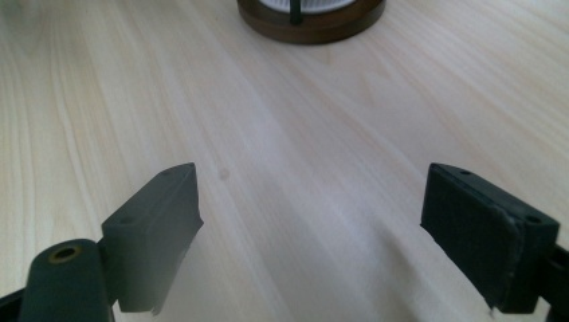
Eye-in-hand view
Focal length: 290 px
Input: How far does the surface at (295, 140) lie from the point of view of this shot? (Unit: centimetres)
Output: About 15.3 centimetres.
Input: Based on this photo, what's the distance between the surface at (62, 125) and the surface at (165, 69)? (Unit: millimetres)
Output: My estimate is 69 millimetres.
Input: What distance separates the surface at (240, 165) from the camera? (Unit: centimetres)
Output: 14.8 centimetres.
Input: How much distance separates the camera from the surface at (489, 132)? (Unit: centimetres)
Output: 14.6 centimetres from the camera.
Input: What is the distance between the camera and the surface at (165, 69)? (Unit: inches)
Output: Roughly 7.5 inches.
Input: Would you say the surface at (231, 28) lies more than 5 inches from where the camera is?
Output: Yes.
